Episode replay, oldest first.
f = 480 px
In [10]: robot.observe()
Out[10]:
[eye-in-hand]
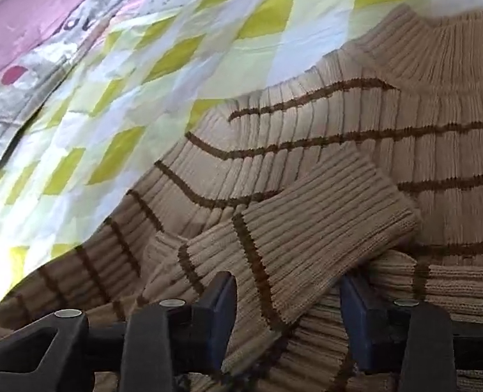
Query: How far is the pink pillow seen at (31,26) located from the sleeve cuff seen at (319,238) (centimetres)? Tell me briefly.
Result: Just about 79.1cm.
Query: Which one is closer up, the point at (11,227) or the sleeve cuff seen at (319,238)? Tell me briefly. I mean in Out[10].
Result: I'd say the sleeve cuff seen at (319,238).
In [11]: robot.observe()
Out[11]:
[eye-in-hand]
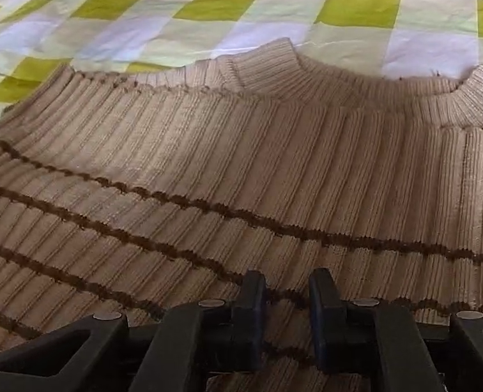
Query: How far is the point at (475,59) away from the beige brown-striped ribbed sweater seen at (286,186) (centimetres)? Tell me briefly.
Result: That's roughly 14.8cm.
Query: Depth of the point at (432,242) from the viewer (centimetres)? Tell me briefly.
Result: It's 17.2cm away.
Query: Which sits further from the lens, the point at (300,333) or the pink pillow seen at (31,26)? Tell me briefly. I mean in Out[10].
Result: Looks like the pink pillow seen at (31,26).
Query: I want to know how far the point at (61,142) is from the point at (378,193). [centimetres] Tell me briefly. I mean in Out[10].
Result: Looks like 42.7cm.
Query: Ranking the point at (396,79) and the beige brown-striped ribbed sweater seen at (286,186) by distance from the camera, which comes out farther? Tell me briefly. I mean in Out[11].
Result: the point at (396,79)
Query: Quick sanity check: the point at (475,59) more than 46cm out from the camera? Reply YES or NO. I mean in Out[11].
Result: NO
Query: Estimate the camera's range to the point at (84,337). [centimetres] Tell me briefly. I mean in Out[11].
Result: The camera is 8.5cm from the point at (84,337).
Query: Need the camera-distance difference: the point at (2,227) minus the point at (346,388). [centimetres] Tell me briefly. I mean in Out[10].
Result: It's 34.2cm farther away.
